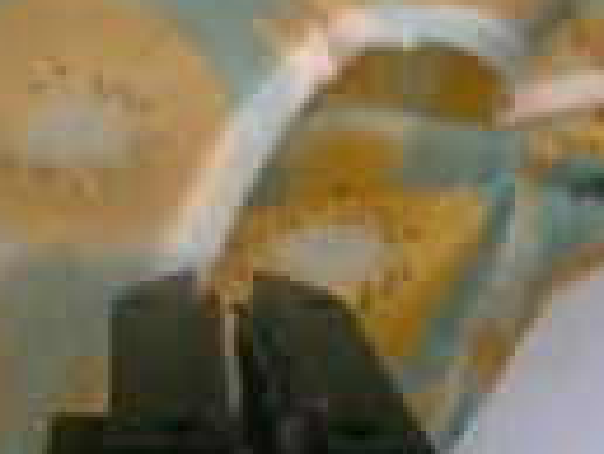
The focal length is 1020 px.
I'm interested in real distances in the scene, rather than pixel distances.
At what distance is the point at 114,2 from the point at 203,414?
89 mm

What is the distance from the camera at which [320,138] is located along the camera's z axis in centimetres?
16.9

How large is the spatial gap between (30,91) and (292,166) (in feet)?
0.14

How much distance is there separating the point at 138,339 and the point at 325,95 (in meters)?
0.08

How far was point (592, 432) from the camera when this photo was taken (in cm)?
23.7

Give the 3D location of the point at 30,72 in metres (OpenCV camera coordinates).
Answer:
(-0.040, -0.023, 0.147)

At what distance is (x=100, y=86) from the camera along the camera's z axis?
149 millimetres

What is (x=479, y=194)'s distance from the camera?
163 millimetres

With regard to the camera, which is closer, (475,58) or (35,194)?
(35,194)

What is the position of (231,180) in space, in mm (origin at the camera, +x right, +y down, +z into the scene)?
(-11, -7, 149)

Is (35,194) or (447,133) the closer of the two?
(35,194)

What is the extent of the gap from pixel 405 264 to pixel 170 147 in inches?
1.52

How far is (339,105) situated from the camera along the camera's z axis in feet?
0.56

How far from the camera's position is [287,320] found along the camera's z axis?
10.3 cm

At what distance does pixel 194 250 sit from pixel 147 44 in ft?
0.11

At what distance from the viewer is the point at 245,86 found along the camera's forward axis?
15.7 centimetres

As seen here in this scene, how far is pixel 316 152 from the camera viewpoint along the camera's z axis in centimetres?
16.9

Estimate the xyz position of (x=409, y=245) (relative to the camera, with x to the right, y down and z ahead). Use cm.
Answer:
(1.5, 0.3, 15.6)

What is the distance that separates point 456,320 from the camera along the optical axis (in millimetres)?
168

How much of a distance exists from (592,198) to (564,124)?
0.03 m
